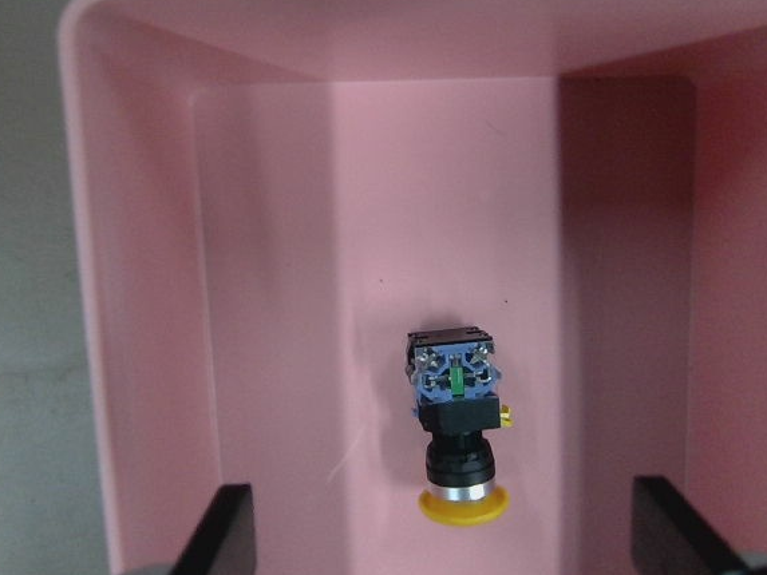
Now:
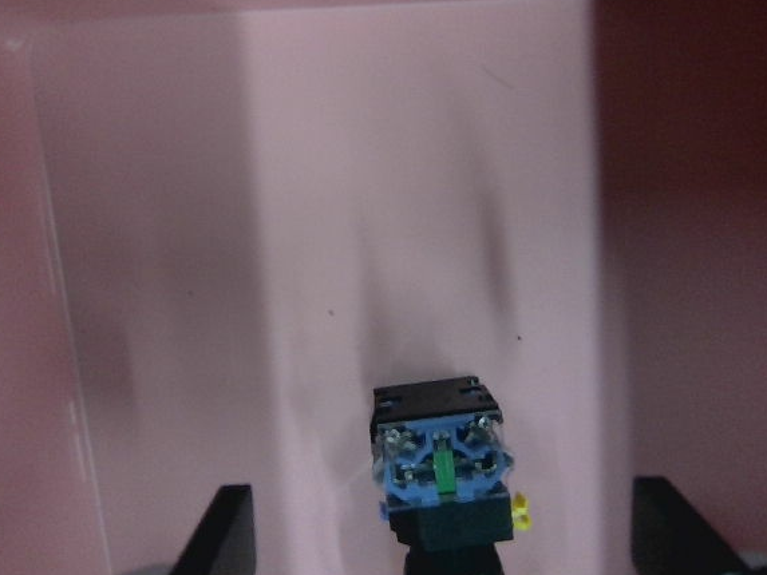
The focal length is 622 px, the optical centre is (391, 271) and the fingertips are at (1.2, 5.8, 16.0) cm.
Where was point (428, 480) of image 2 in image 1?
[445, 387]
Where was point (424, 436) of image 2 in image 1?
[444, 357]
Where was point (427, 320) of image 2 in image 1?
[445, 289]
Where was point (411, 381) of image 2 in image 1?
[433, 329]
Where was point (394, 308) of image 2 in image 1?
[423, 280]
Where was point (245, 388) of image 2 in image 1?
[321, 329]
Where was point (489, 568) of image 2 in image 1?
[484, 448]
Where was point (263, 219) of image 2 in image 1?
[338, 218]
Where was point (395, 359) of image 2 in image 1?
[423, 314]
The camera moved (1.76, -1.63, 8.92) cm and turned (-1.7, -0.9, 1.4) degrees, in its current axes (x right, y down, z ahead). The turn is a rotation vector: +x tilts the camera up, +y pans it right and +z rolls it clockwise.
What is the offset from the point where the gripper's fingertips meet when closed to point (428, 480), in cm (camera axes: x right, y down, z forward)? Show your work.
Same point in image 1: (445, 387)
Lens distortion: small
Without the rotation = (445, 387) rotated by (1.7, 0.9, -1.4) degrees = (457, 367)
Shift in y = 367 - 480 = -113 px
Pixels from centre = 367 - 271 = 96 px
Depth = (focal length * move down - pixels from centre * move ahead) / shift = (622 * (-1.63) - 96 * 8.92) / (-113) = (-1013.86 - 856.32) / (-113) = -1870.18 / (-113) = 16.6 cm
Right of the camera = (x - centre x) * depth / focal length = (428 - 391) * 16.6 / 622 = 1.0 cm
Down from the camera = (y - centre y) * depth / focal length = (480 - 271) * 16.6 / 622 = 5.6 cm
From the fingertips = (right, down, depth) - fingertips = (1.0, 5.6, 16.6) - (1.2, 5.8, 16.0) = (-0.2, -0.2, 0.6) cm
Is that point where the fingertips would close? yes
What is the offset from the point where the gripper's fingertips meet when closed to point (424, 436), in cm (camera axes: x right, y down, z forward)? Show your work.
Same point in image 1: (444, 357)
Lens distortion: small
Without the rotation = (444, 357) rotated by (1.7, 0.9, -1.4) degrees = (456, 337)
Shift in y = 337 - 436 = -99 px
Pixels from centre = 337 - 271 = 66 px
Depth = (focal length * move down - pixels from centre * move ahead) / shift = (622 * (-1.63) - 66 * 8.92) / (-99) = (-1013.86 - 588.72) / (-99) = -1602.58 / (-99) = 16.2 cm
Right of the camera = (x - centre x) * depth / focal length = (424 - 391) * 16.2 / 622 = 0.9 cm
Down from the camera = (y - centre y) * depth / focal length = (436 - 271) * 16.2 / 622 = 4.3 cm
From the fingertips = (right, down, depth) - fingertips = (0.9, 4.3, 16.2) - (1.2, 5.8, 16.0) = (-0.3, -1.5, 0.2) cm
Is that point where the fingertips would close? maybe
